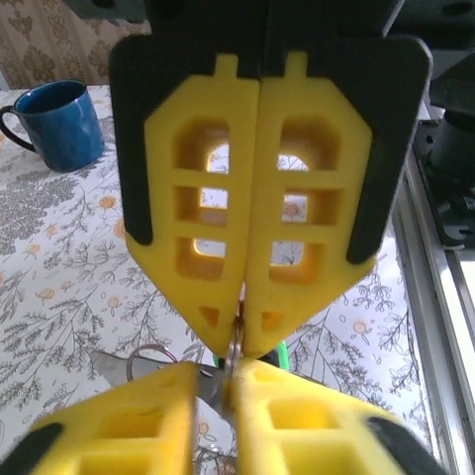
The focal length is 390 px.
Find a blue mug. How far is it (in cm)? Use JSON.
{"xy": [55, 111], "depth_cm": 42.8}
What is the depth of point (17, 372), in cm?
30.0
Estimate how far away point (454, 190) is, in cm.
35.8
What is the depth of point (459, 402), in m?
0.244
